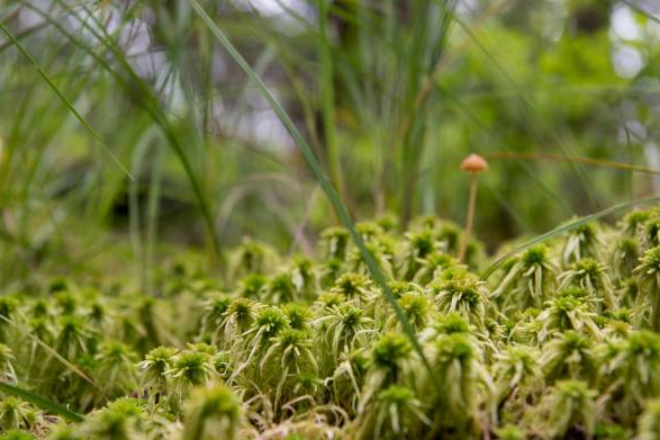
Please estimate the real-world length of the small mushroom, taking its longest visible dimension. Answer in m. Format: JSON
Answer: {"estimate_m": 0.048}
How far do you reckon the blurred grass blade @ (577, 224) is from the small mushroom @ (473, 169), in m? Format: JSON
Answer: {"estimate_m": 0.094}
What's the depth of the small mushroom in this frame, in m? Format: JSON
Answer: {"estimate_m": 0.357}
